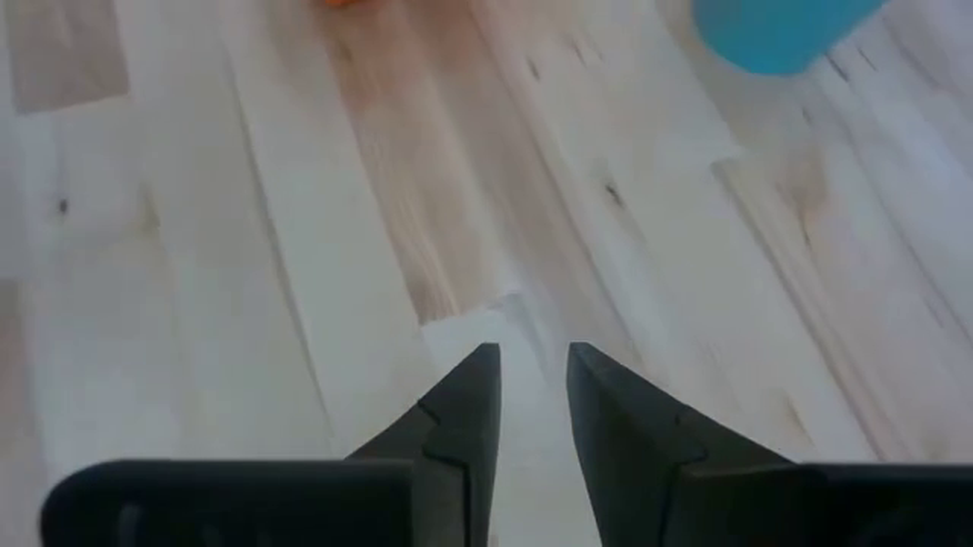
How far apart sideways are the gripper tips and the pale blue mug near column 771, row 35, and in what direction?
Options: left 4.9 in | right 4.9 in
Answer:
right 4.9 in
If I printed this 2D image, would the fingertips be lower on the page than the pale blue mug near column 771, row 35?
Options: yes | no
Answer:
yes
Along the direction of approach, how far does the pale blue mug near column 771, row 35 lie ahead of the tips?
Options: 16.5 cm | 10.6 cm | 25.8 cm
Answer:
16.5 cm
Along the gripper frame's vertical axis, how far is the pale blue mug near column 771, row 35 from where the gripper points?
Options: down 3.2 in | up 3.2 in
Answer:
up 3.2 in
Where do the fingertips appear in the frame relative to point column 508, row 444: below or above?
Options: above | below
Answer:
above
